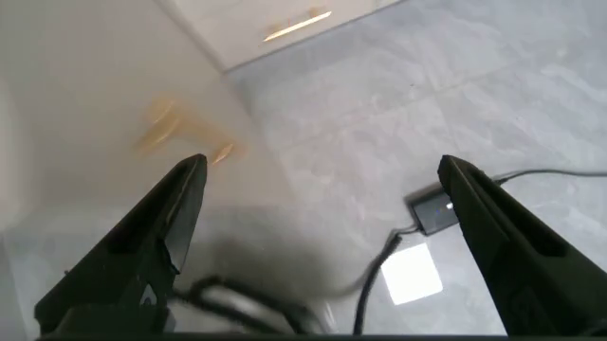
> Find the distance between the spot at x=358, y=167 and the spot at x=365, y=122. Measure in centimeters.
Estimated: 12.2 cm.
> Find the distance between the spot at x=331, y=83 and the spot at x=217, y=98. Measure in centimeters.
Estimated: 32.2 cm.
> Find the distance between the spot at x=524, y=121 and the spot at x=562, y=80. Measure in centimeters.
Estimated: 14.3 cm.
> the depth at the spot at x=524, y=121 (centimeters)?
Around 77.8 cm.
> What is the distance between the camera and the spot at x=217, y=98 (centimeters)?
Maybe 87.6 cm.
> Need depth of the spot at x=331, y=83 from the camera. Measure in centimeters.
85.1 cm or so.
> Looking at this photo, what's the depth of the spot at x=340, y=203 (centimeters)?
82.1 cm.
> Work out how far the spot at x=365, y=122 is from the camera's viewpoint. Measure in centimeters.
It's 82.9 cm away.
